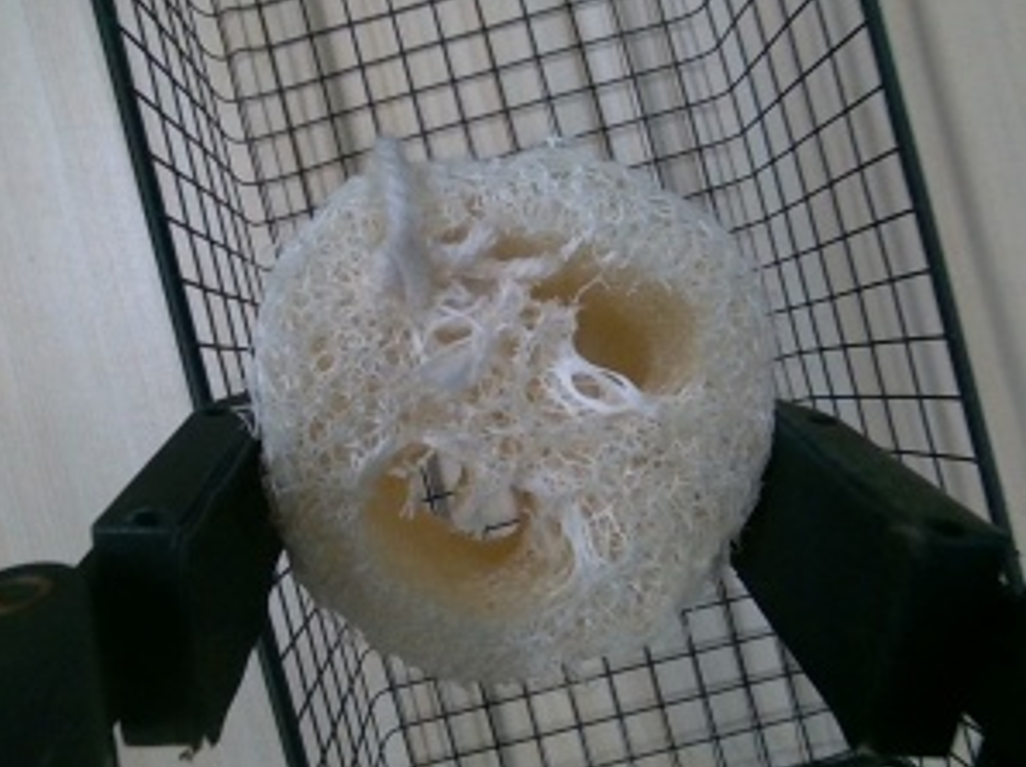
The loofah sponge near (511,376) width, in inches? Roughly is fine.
2in
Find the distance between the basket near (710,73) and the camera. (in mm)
219mm
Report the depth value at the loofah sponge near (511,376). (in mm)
69mm
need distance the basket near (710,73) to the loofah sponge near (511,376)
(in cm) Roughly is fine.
19cm
